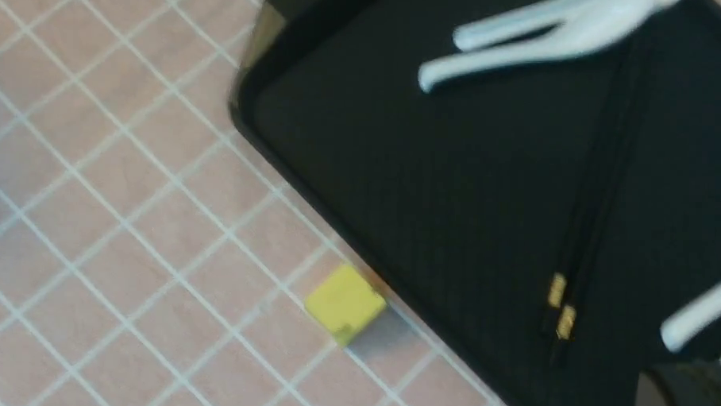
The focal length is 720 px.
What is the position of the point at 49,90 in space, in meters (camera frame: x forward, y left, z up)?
(0.491, 0.203, 0.073)

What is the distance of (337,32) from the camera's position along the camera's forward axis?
48.7 cm

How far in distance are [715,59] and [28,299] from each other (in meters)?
0.465

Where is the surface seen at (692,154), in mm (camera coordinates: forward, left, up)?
(460, -215, 31)

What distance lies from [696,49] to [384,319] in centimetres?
27.7

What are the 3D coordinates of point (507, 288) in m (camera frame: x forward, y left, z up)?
(0.437, -0.091, -0.052)

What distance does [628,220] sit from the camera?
0.448 m

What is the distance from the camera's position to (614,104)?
0.471m

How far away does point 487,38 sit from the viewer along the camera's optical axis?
1.562 feet

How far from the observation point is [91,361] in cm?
43.6

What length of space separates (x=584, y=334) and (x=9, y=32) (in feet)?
1.402

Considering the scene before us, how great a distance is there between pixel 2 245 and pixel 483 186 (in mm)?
302

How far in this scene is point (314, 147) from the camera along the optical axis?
0.468 metres

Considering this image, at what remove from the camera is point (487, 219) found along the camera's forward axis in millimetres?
450

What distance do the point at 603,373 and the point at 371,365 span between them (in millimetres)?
140

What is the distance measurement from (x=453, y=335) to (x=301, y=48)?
0.211 metres

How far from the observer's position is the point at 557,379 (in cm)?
42.1

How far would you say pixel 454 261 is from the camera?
1.455ft
